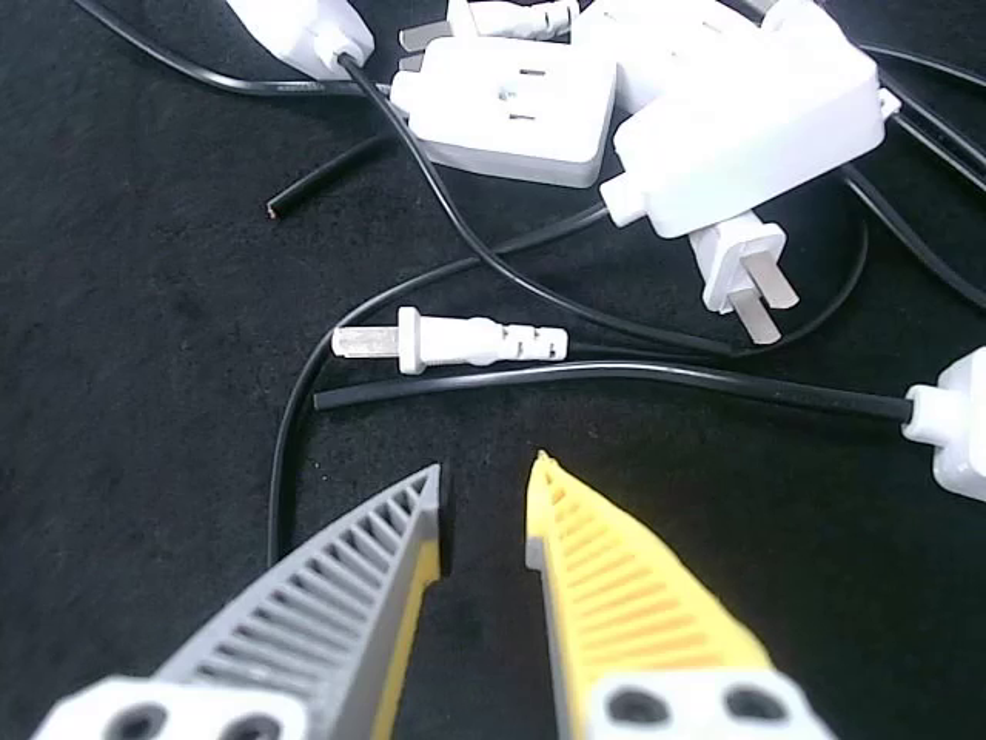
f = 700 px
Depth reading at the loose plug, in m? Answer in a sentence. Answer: From the viewpoint of this photo, the loose plug is 0.162m away.
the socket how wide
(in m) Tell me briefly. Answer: In reality, the socket is 0.034m wide.
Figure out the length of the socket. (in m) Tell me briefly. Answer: A ruler laid along the socket would read about 0.056m.
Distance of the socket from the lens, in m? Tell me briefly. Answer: In camera coordinates, the socket has a depth of 0.174m.
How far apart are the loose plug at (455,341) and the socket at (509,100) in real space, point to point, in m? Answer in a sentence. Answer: Taking depth into account, the loose plug and the socket are 0.062m apart.
